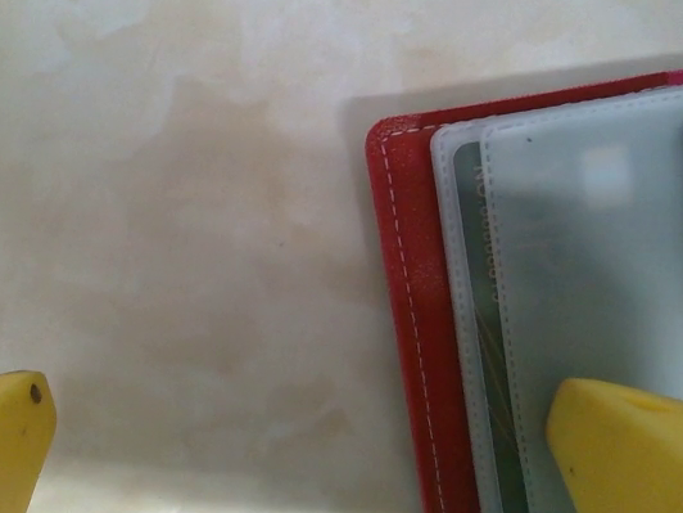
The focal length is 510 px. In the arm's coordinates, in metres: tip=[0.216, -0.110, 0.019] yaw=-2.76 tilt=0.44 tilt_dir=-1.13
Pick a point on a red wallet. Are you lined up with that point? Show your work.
Red wallet: at (406, 328)
Where the gripper would land: (305, 380)
Gap right in the image ≈ 0.019 m
Gap up in the image ≈ 0.013 m
Image right, in the arm's axes = (cos(yaw), sin(yaw)) = (cos(-2.76), sin(-2.76)) = (-0.928, -0.372)
Image up, in the arm's axes = (-sin(yaw), cos(yaw)) = (0.372, -0.928)
Move = gap right · image right + gap up · image up = 0.019 · (-0.928, -0.372) + 0.013 · (0.372, -0.928) = (-0.013, -0.019) m
New position = tip + move = (0.216, -0.110) + (-0.013, -0.019) = (0.203, -0.129) m
Distance to move = √((-0.013)² + (-0.019)²) = 0.023 m
Lined up (within 0.02 m)? 0.023 ≥ 0.02, so no
